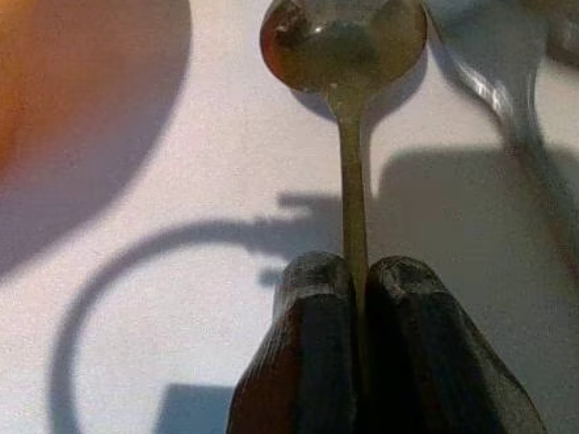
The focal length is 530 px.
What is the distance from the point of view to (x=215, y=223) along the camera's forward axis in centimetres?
12.5

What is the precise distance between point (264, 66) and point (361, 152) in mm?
41

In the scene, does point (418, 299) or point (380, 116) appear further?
point (380, 116)

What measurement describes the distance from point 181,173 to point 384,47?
6.2 cm

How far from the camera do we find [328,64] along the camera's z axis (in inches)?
5.51

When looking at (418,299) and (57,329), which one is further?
(57,329)

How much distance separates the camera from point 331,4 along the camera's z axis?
139 mm

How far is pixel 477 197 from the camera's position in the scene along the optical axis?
0.379 ft

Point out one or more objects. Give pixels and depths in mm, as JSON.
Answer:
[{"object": "fork", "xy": [514, 78], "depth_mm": 127}, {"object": "metal spoon", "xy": [343, 26], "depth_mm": 139}]

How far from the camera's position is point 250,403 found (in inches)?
2.71

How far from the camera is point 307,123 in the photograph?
135 millimetres

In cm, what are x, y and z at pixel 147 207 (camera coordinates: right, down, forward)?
(-3.4, -0.2, 13.1)

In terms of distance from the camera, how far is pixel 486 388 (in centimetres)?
6.2

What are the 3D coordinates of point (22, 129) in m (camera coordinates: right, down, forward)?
(-0.075, -0.025, 0.154)

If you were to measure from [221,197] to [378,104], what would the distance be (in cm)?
4.6

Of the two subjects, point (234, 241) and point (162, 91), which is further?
point (162, 91)

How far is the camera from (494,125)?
123 millimetres

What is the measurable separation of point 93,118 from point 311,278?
0.09 m
